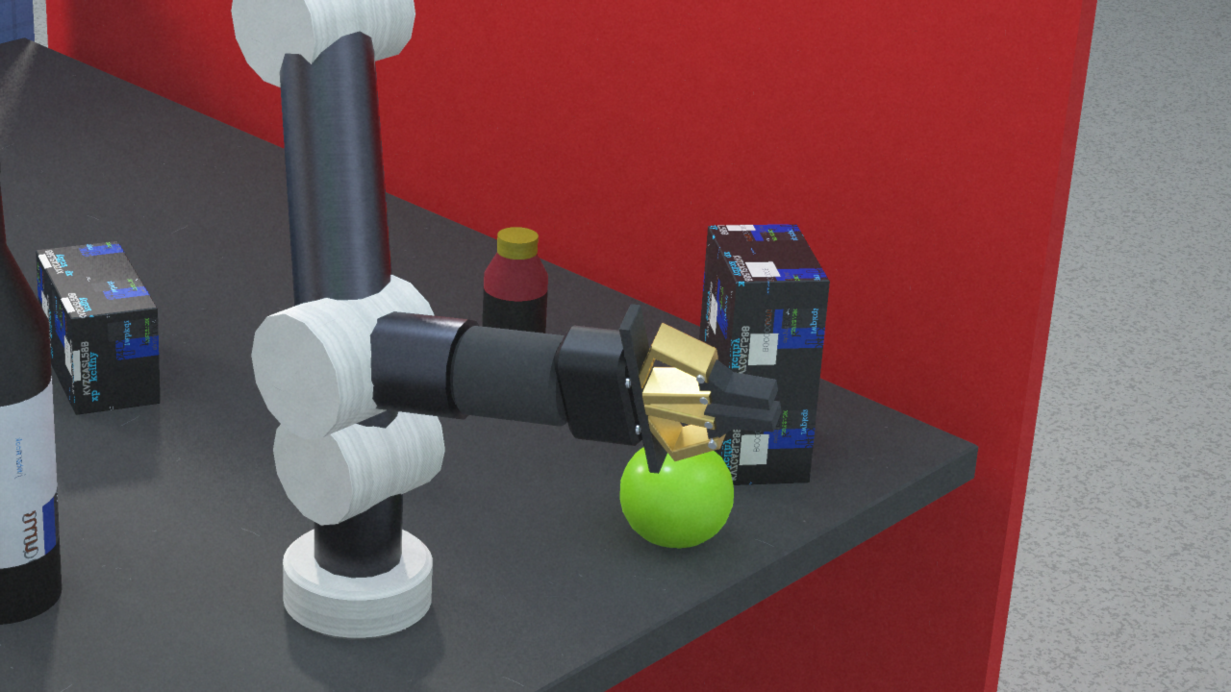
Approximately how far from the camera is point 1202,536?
11.939ft

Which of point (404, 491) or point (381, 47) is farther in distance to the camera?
point (404, 491)

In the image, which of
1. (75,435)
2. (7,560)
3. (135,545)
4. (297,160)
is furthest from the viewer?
(75,435)

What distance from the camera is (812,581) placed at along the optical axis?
2.035m

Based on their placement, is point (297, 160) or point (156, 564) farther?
point (156, 564)

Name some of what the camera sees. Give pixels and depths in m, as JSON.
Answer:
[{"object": "bottle", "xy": [515, 284], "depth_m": 1.848}]

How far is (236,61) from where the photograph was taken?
7.679 feet

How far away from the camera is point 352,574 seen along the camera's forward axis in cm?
154.3

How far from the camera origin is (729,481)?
165.1cm

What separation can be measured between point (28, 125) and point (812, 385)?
0.900 metres

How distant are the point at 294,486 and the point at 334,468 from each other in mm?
45

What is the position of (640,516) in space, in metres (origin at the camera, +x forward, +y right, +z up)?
(1.639, 0.016, -0.111)

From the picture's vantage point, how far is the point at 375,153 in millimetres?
1395

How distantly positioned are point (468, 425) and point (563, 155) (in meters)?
0.356

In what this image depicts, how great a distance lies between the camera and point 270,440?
1770mm

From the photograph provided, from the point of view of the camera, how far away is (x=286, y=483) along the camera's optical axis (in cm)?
153.2

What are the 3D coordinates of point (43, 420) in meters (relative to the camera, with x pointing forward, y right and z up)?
(1.505, -0.343, -0.045)

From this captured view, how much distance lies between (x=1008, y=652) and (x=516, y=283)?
5.451 ft
